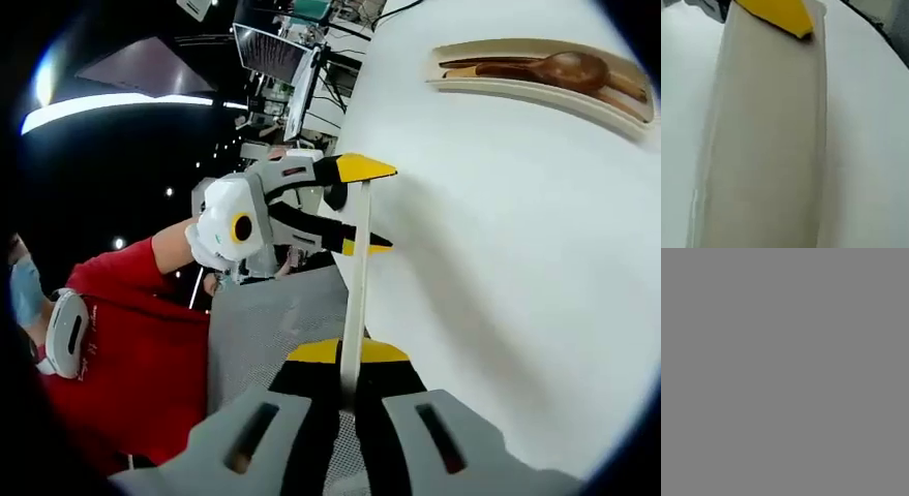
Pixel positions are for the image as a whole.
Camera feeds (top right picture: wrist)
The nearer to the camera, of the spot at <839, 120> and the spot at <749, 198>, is the spot at <749, 198>.
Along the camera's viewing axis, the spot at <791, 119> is 0.102 meters out.
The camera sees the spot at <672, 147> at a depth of 0.238 meters.
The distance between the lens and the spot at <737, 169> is 0.087 meters.
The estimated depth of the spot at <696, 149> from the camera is 0.228 meters.
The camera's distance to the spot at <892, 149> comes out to 0.186 meters.
